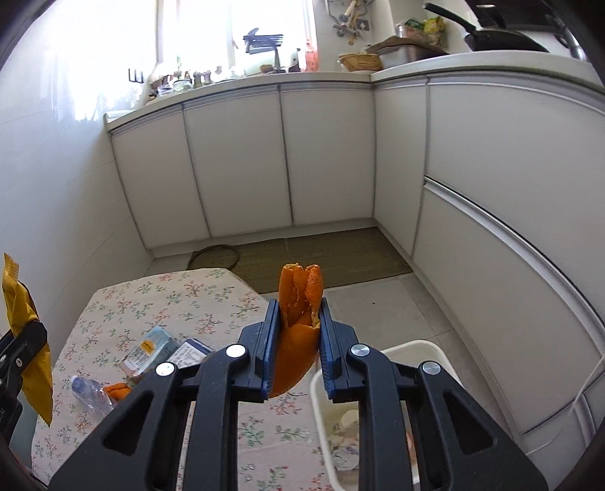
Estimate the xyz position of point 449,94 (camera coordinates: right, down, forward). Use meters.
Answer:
(0.382, -0.393, 0.394)

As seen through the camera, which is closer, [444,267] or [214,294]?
[214,294]

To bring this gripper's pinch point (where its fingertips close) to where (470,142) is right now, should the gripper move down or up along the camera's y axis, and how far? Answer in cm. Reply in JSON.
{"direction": "up", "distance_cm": 28.5}

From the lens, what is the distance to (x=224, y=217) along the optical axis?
1019mm

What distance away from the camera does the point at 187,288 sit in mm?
485

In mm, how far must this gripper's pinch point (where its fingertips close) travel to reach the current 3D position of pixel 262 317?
320

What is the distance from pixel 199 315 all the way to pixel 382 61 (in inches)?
40.19

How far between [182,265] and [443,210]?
1101 mm

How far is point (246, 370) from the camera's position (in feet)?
0.23

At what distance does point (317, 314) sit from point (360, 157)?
0.98m

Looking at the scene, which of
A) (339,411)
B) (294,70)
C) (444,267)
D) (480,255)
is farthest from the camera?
(294,70)

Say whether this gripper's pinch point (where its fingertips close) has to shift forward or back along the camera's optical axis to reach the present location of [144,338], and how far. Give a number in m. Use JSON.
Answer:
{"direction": "forward", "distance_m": 0.204}

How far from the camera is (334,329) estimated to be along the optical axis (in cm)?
9.2

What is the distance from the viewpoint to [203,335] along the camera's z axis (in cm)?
38.5

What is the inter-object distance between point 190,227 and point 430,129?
3.427 ft

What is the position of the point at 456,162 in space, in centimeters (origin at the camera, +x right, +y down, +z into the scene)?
(40.1, -22.2, 45.8)

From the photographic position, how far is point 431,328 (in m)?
0.63

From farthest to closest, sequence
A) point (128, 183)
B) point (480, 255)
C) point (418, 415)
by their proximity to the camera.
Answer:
point (128, 183)
point (480, 255)
point (418, 415)

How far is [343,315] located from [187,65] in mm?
1684

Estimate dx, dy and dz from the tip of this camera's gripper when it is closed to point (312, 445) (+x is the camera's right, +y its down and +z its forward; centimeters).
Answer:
(1.7, 20.9, 8.6)

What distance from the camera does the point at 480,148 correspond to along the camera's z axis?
0.36 meters

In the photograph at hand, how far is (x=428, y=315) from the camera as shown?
67.1 cm

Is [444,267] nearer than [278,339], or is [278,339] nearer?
[278,339]

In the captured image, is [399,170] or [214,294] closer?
[214,294]

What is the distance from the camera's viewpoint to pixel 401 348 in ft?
1.06

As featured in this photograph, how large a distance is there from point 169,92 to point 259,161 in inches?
28.92

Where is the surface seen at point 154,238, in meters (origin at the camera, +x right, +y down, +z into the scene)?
(-0.725, -0.058, 1.022)
